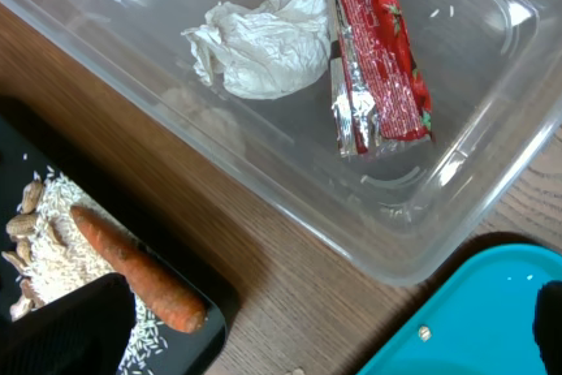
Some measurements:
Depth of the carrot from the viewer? 11.3 inches
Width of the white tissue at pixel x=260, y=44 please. 2.1 inches
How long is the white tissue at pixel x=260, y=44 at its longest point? 3.4 inches
